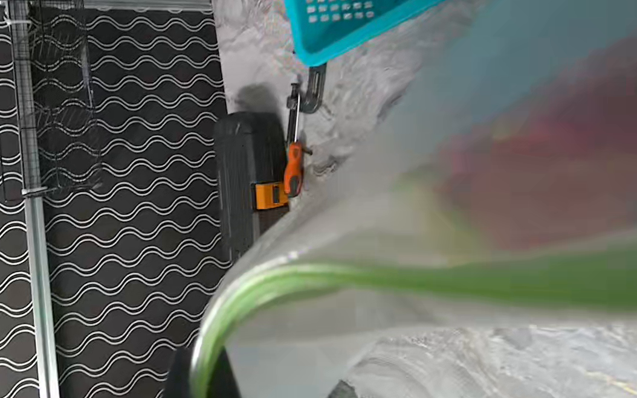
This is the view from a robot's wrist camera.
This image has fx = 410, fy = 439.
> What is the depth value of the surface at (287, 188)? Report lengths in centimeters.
Close to 63.8 centimeters.
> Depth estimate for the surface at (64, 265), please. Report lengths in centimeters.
Looks like 67.0 centimeters.
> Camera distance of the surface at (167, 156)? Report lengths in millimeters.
The camera is 804 millimeters from the surface at (167, 156).
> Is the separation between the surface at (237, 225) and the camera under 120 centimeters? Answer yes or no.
yes
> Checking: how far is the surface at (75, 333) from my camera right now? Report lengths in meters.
Looks like 0.680 meters.
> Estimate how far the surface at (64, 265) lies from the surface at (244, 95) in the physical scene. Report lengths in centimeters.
Close to 44.9 centimeters.
